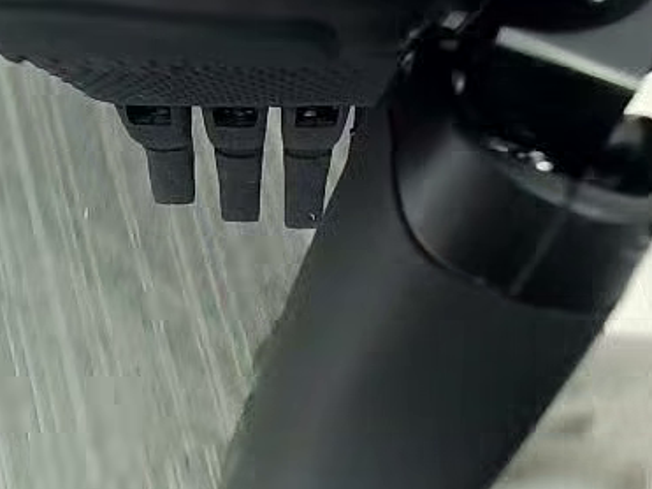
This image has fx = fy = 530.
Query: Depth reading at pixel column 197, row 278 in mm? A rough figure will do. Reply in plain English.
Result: Seen from the camera, pixel column 197, row 278 lies at a depth of 592 mm.
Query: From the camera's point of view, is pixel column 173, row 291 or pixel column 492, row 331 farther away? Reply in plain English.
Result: Comparing how far pixel column 492, row 331 and pixel column 173, row 291 are from the camera, the farther is pixel column 173, row 291.
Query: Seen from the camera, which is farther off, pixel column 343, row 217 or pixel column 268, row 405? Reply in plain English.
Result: Of pixel column 343, row 217 and pixel column 268, row 405, the one with the larger depth is pixel column 268, row 405.
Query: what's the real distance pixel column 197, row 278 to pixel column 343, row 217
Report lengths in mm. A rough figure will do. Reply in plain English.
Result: The estimated distance from pixel column 343, row 217 to pixel column 197, row 278 is 541 mm.
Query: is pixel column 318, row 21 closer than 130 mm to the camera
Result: Yes.
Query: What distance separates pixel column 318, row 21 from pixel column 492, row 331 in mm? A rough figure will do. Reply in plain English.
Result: The direct distance between pixel column 318, row 21 and pixel column 492, row 331 works out to 42 mm.
